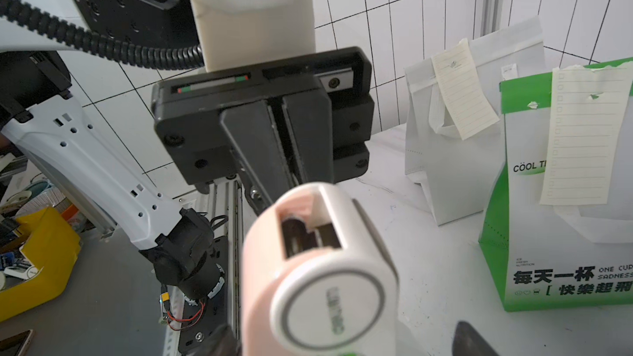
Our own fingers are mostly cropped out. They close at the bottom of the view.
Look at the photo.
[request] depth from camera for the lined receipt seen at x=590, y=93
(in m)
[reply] 0.287
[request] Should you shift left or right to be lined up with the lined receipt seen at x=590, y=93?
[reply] right
